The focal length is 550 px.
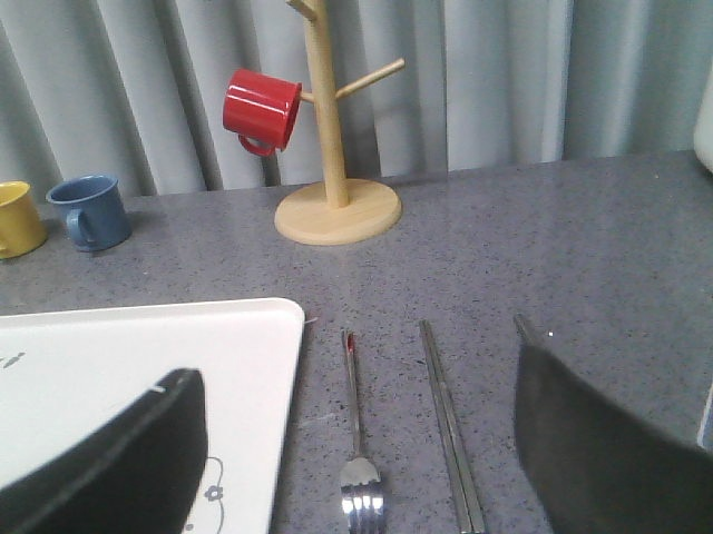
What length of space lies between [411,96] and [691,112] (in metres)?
0.340

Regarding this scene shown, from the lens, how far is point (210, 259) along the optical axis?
586 millimetres

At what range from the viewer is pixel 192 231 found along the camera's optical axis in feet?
2.115

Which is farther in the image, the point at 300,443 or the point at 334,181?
the point at 334,181

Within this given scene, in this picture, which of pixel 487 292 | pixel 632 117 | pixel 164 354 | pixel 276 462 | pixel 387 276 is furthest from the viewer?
pixel 632 117

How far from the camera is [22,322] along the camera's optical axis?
51.1cm

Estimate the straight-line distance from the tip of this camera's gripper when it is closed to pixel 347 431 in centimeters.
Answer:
27.3

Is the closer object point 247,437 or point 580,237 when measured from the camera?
point 247,437

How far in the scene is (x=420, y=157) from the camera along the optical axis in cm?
72.7

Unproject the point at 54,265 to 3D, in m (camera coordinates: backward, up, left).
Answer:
(-0.610, -0.012, 0.330)

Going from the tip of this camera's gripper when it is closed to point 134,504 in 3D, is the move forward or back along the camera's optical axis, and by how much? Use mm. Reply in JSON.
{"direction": "back", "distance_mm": 34}

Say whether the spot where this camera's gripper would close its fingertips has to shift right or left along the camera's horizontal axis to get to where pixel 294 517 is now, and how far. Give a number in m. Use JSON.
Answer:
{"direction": "left", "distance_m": 0.037}

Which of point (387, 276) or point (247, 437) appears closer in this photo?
point (247, 437)

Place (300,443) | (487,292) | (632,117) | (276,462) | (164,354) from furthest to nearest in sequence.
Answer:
1. (632,117)
2. (487,292)
3. (164,354)
4. (300,443)
5. (276,462)

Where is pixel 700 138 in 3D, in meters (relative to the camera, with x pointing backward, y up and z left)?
(-0.616, 0.129, -0.387)

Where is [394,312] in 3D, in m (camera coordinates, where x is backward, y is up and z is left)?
(-0.478, -0.051, -0.037)

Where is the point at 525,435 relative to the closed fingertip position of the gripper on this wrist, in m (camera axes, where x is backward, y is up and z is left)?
(0.005, -0.005, -0.032)

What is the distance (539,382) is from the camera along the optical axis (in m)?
0.103

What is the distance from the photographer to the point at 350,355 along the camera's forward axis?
433 mm

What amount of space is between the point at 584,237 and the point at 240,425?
1.229 feet

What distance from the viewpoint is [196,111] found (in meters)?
0.717

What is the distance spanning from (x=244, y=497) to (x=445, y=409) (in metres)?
0.141

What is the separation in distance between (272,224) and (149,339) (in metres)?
0.213

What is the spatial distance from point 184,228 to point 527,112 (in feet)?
1.462

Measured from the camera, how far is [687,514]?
0.062 m

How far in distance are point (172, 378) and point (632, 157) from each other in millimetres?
715

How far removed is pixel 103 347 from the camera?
18.68 inches
